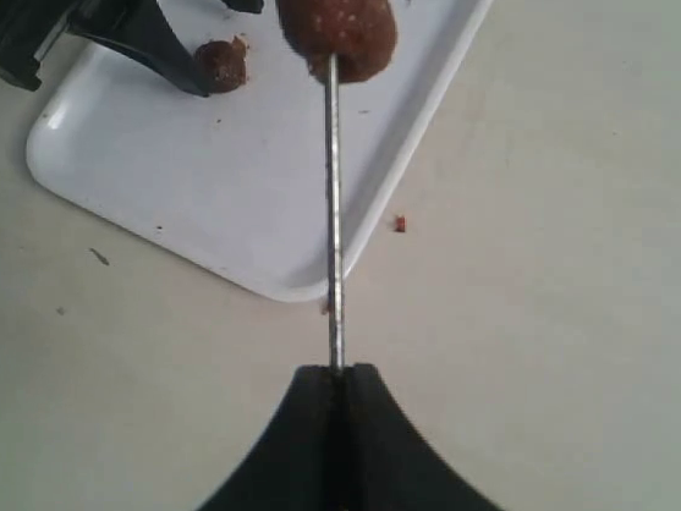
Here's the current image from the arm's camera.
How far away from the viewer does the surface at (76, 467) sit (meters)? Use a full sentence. Along the camera's viewing axis, the surface at (76, 467) is 0.273 m out.
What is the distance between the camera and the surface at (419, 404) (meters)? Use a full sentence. The camera sees the surface at (419, 404) at a depth of 0.257 m.
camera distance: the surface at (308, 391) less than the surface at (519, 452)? Yep
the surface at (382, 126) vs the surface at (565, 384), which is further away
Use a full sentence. Out of the surface at (382, 126) and the surface at (565, 384), the one further from the camera is the surface at (382, 126).
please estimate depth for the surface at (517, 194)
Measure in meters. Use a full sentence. The depth at the surface at (517, 194) is 0.277 m.
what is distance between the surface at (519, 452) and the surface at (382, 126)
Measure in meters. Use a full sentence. The Euclidean distance from the surface at (519, 452) to the surface at (382, 126) measures 0.160 m.
